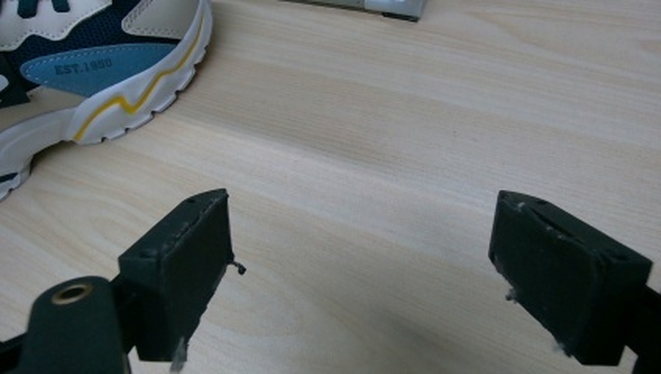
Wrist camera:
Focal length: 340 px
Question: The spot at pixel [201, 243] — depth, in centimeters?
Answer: 8.1

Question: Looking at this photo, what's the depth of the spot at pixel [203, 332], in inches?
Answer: 5.8

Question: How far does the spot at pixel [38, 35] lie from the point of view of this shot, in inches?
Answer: 6.3

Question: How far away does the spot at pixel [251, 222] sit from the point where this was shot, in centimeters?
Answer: 16.5

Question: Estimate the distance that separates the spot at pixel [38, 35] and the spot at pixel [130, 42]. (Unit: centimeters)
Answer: 3.8

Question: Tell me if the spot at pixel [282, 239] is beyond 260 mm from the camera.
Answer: no

